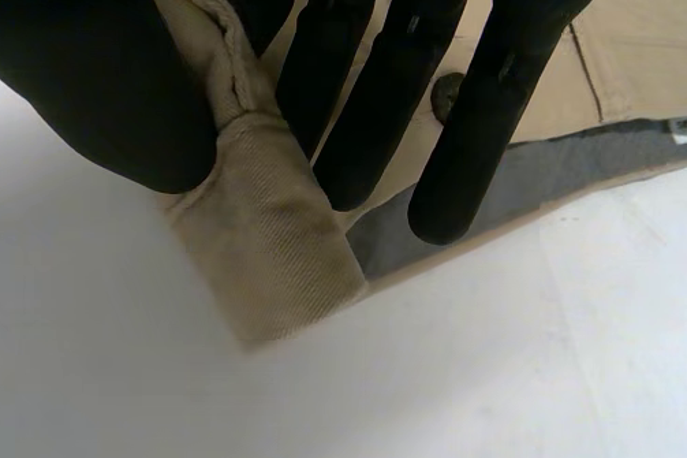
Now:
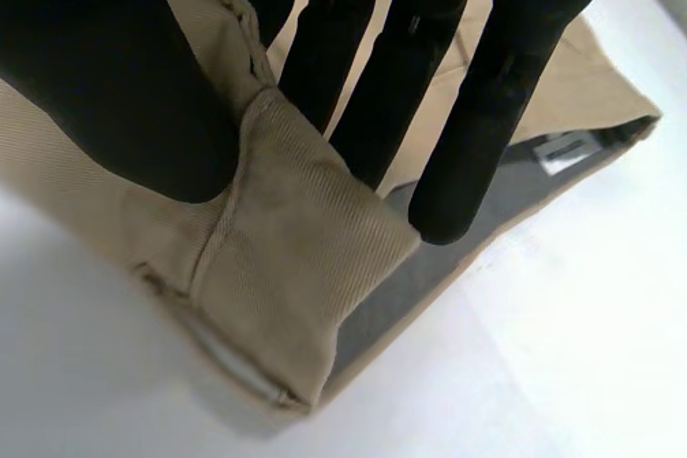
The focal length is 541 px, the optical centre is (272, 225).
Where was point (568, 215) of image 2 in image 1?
[685, 189]
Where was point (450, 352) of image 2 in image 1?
[507, 289]
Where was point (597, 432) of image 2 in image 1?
[645, 411]
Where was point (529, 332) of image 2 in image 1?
[599, 294]
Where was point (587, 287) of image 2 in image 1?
[682, 268]
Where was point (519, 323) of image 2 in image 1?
[591, 282]
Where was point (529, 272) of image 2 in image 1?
[618, 235]
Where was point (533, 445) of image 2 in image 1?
[569, 401]
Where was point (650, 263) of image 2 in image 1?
out of view
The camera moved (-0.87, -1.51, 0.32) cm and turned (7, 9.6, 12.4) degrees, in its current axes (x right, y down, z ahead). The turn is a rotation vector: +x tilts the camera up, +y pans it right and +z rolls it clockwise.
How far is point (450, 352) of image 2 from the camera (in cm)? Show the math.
Same point in image 1: (507, 289)
Lens distortion: small
Without the rotation = (507, 289) rotated by (-7, -9.6, -12.4) degrees = (424, 310)
Parallax in y = 310 − 352 = -42 px
Pixels from centre = 310 − 225 = 85 px
Depth = (focal length × move down − pixels from centre × move ahead) ÷ parallax = (541 × (-1.51) − 85 × 0.32) ÷ (-42) = (-816.91 − 27.2) ÷ (-42) = -844.11 ÷ (-42) = 20.1 cm
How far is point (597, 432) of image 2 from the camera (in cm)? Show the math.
Same point in image 1: (645, 411)
Lens distortion: small
Without the rotation = (645, 411) rotated by (-7, -9.6, -12.4) degrees = (571, 393)
Parallax in y = 393 − 432 = -39 px
Pixels from centre = 393 − 225 = 168 px
Depth = (focal length × move down − pixels from centre × move ahead) ÷ parallax = (541 × (-1.51) − 168 × 0.32) ÷ (-39) = (-816.91 − 53.76) ÷ (-39) = -870.67 ÷ (-39) = 22.3 cm
